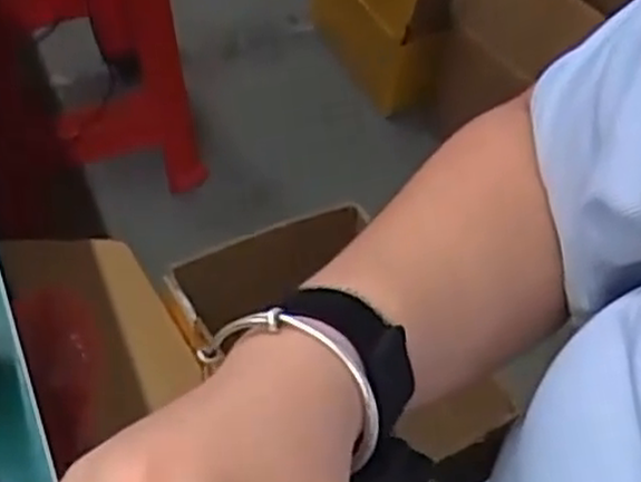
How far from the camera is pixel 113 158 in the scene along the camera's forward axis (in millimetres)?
1336

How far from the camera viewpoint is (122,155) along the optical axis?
4.428ft

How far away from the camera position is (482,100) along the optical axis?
1.54 metres

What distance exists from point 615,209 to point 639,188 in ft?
0.04

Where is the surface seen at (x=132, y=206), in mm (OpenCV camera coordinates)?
(-316, -58, 1394)

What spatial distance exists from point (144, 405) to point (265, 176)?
0.74 metres

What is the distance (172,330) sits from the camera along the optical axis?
0.87 metres

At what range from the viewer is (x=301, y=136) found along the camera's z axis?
1.49 m

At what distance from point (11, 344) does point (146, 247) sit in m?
1.08

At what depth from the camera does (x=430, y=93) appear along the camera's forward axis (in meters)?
1.49

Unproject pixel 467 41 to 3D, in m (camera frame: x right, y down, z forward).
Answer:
(0.224, -0.308, 1.435)

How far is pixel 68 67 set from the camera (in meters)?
1.53

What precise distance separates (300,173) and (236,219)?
0.14m

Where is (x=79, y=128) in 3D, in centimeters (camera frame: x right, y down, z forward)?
(-37.1, -17.2, 128.0)

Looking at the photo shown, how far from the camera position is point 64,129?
4.179ft

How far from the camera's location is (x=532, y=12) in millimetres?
1462

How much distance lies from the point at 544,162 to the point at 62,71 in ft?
4.42

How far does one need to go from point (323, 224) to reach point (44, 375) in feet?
1.18
